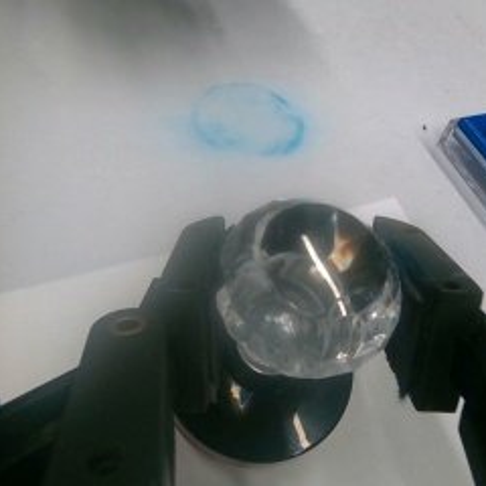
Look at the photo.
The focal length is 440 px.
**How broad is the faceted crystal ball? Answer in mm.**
34 millimetres

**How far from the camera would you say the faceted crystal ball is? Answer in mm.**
80 millimetres

